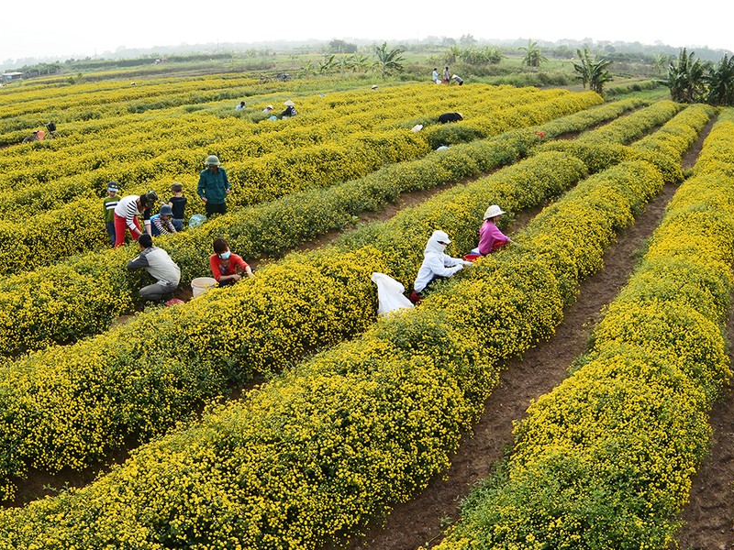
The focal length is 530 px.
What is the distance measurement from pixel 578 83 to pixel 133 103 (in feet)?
146

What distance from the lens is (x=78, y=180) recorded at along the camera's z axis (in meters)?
17.1

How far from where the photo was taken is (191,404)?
8.45 meters

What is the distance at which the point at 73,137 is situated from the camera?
80.9 ft

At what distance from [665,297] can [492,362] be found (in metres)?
4.01

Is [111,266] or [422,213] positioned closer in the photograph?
[111,266]

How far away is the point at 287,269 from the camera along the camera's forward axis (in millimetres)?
11109

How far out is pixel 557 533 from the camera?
5622 mm

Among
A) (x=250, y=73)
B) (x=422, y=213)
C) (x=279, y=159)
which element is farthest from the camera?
(x=250, y=73)

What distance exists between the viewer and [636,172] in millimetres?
19123

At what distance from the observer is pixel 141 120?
29010 mm

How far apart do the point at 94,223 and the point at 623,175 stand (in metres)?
16.9

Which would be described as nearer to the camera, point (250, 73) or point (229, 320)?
point (229, 320)

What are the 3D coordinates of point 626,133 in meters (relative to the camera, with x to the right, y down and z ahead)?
(13.44, -7.35, 26.95)

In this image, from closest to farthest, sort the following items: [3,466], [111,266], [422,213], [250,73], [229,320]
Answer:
[3,466]
[229,320]
[111,266]
[422,213]
[250,73]

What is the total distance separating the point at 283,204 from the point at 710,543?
12.0 m

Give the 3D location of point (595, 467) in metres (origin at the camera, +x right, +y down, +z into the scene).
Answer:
(2.78, 2.35, 6.33)

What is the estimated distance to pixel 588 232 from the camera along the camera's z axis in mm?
13657

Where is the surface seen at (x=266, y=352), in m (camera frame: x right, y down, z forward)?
(-1.75, 1.36, 9.34)

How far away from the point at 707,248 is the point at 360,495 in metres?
11.2

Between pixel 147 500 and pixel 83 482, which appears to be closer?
pixel 147 500

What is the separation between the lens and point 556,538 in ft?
18.3

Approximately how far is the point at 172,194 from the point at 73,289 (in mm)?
6361
